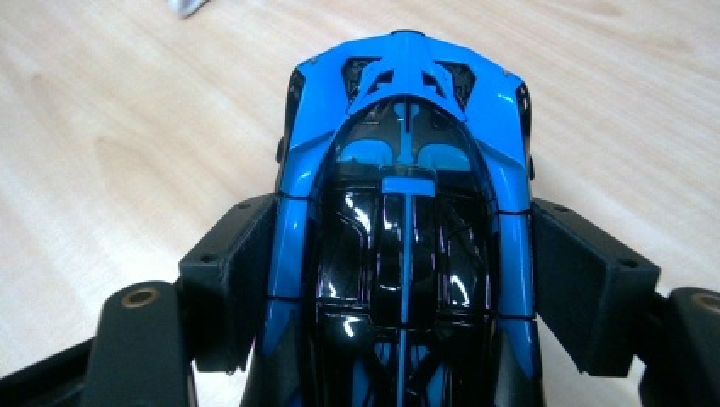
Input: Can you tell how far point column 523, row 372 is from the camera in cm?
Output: 7.2
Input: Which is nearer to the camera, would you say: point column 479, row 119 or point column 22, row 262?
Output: point column 479, row 119
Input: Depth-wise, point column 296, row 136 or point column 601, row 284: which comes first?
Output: point column 601, row 284
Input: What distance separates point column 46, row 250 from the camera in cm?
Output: 16.1
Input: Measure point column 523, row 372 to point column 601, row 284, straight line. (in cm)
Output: 2.3
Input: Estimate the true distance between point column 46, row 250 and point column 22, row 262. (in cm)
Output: 1.0
